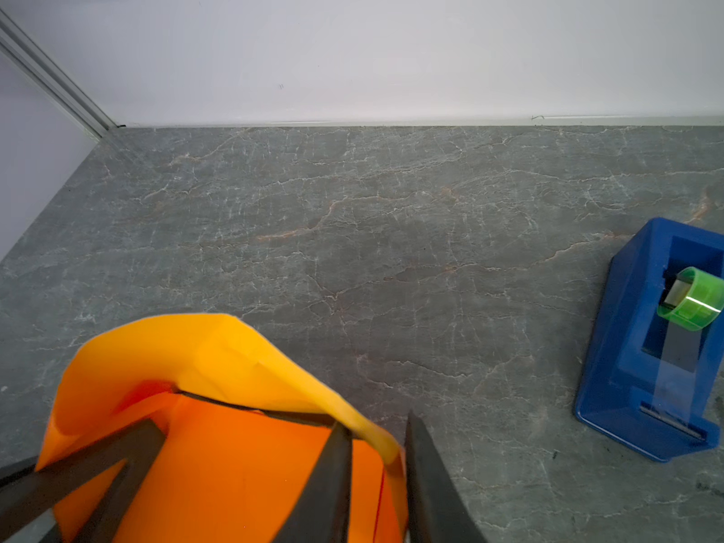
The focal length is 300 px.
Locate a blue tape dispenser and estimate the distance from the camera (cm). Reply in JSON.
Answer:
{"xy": [659, 347], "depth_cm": 20.0}

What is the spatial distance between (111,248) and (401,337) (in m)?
0.42

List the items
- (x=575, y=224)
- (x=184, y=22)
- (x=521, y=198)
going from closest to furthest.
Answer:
(x=575, y=224), (x=521, y=198), (x=184, y=22)

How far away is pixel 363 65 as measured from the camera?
0.40m

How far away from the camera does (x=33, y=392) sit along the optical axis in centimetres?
36.0

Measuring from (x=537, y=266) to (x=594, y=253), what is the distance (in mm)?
56

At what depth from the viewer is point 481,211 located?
13.21 inches

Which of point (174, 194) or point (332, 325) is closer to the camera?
point (332, 325)

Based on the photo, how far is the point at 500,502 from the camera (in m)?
0.23

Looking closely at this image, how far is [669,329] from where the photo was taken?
191 mm

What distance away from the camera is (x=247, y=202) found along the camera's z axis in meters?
0.42

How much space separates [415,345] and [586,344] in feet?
0.48

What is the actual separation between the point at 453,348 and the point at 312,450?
164 millimetres

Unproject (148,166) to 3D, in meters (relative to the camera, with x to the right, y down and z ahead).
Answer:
(-0.344, -0.160, 0.507)

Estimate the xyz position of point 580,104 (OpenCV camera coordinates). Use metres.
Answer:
(0.276, -0.198, 0.363)

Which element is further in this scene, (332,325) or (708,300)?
(332,325)

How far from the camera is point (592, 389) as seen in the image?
0.731 ft

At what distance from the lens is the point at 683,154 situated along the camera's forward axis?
1.023ft
